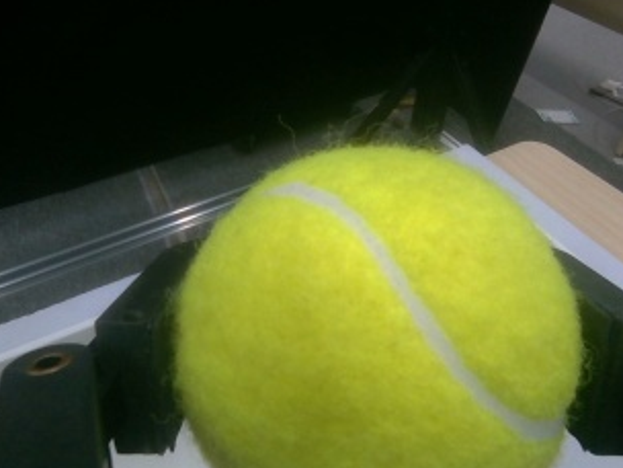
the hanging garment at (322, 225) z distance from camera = Not found
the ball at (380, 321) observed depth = 5.4cm
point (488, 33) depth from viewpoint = 115.9cm
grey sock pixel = No grey sock in view
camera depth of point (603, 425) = 7.0cm
